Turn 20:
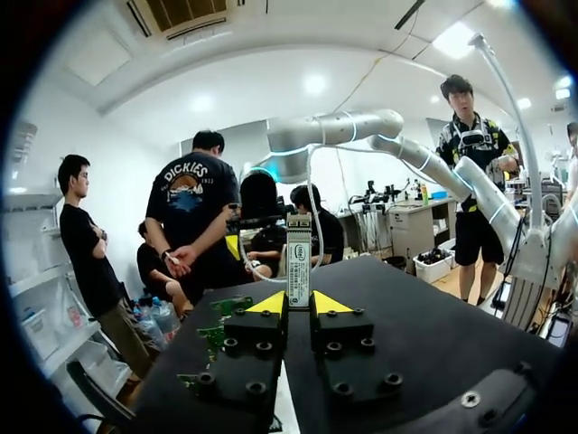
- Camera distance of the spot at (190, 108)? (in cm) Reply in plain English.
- The spot at (190, 108) sits 186 cm from the camera.
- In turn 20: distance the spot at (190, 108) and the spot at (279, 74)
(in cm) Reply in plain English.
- Straight-line distance, the spot at (190, 108) to the spot at (279, 74): 122 cm.
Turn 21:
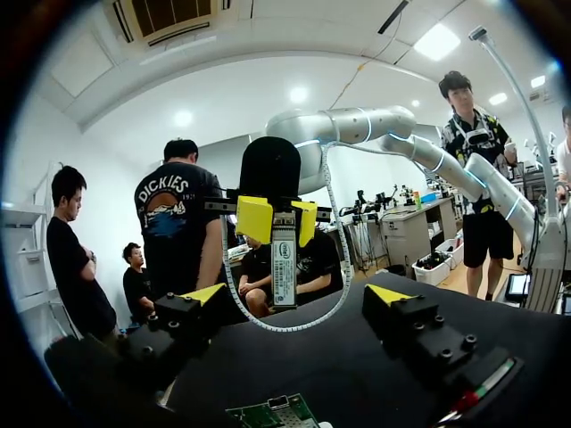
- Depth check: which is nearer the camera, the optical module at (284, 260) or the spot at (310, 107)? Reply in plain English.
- Measured from the camera, the closer of the optical module at (284, 260) and the spot at (310, 107) is the optical module at (284, 260).
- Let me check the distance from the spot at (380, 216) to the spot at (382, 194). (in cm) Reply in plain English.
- The vector from the spot at (380, 216) to the spot at (382, 194) has a length of 26 cm.
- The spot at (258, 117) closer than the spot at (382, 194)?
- no
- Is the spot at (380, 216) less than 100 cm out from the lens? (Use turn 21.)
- no
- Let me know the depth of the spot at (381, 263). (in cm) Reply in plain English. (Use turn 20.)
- The range from the camera to the spot at (381, 263) is 61 cm.
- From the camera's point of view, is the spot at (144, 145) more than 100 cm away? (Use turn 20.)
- yes
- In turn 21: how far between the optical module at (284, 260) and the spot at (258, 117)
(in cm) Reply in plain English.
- Measured in 3D, the distance from the optical module at (284, 260) to the spot at (258, 117) is 276 cm.
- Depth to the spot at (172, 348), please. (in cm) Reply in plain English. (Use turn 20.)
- The distance between the camera and the spot at (172, 348) comes out to 30 cm.
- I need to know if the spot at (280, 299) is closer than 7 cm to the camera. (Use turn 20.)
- no
